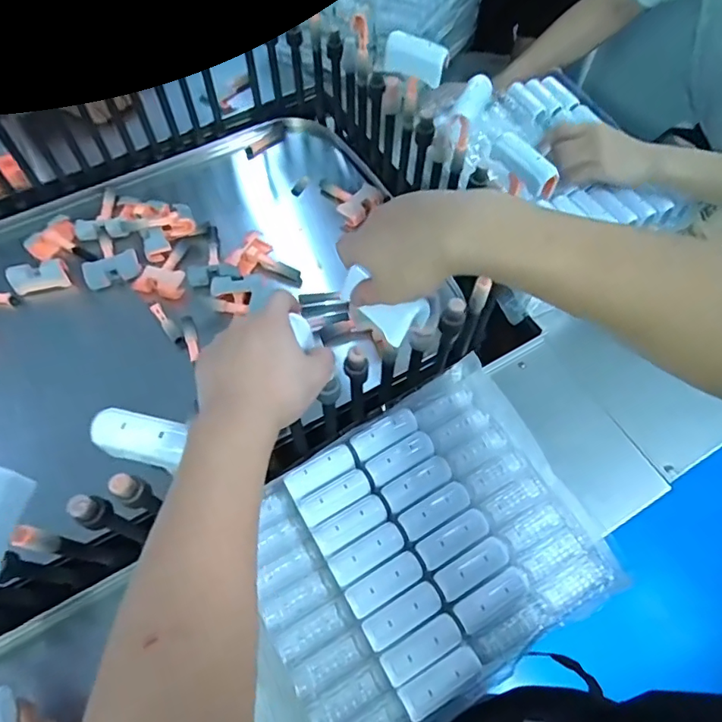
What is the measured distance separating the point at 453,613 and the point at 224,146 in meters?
0.874

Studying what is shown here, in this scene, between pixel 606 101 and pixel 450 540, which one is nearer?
pixel 450 540

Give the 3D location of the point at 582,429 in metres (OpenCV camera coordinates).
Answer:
(0.289, 0.090, 0.671)

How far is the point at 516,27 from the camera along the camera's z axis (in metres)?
1.129

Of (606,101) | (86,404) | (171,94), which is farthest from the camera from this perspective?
(606,101)

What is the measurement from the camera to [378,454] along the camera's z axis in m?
0.551

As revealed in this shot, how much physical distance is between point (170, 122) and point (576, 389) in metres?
0.764

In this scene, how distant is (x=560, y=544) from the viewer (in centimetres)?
52.6

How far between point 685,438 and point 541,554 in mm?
248

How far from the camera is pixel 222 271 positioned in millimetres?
749

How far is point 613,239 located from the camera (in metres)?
0.286

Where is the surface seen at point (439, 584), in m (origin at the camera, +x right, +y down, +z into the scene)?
(0.075, 0.215, 0.494)

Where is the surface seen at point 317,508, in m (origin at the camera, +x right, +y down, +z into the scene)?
(-0.044, 0.150, 0.523)

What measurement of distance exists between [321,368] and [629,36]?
4.477 ft

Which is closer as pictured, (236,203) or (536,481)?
(536,481)

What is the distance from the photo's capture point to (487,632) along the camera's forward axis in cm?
47.8

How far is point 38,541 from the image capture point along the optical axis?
414 millimetres

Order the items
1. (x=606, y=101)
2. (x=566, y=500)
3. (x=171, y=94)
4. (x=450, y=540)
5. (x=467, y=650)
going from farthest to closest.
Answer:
(x=606, y=101) > (x=171, y=94) > (x=566, y=500) > (x=450, y=540) > (x=467, y=650)

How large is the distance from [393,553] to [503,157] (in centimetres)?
42.5

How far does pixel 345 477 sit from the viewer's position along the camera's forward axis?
1.771ft

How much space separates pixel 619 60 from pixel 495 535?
4.466ft

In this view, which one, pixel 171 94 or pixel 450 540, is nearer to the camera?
pixel 450 540

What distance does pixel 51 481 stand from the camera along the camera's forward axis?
0.676 metres
